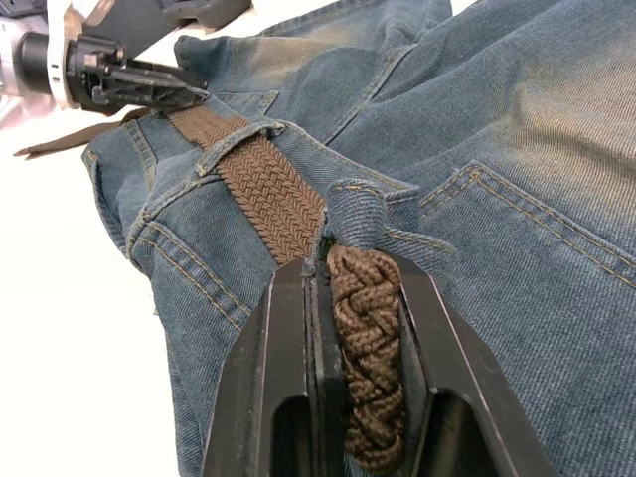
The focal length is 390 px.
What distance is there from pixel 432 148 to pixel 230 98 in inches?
7.63

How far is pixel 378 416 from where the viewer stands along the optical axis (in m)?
0.06

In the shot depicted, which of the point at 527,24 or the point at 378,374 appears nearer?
the point at 378,374

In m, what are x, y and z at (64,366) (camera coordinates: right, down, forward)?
(-0.122, 0.063, 0.187)

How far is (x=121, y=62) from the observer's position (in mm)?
291

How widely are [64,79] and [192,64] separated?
11.2cm

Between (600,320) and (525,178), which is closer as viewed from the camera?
(600,320)

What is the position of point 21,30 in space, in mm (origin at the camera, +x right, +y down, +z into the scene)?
(-221, -154, 290)

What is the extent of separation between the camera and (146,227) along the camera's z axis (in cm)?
16.4

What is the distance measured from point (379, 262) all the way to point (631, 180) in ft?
0.35

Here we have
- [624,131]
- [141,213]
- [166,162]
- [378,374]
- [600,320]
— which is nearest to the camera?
[378,374]

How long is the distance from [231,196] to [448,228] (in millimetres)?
87

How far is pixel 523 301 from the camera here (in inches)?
4.58

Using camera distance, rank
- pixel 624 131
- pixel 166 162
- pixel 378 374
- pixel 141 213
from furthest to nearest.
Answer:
1. pixel 166 162
2. pixel 141 213
3. pixel 624 131
4. pixel 378 374

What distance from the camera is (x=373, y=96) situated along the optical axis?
0.22m

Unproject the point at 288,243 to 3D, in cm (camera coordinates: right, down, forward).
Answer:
(-0.9, 0.3, 13.0)

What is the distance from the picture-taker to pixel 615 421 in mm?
86

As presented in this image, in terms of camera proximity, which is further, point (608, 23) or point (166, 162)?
point (166, 162)

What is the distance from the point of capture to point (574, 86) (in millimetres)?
157

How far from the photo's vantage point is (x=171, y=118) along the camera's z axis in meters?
0.30

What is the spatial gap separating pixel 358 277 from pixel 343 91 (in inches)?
7.50

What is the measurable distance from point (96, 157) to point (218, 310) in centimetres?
22.5

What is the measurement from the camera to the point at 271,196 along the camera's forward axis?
5.91 inches
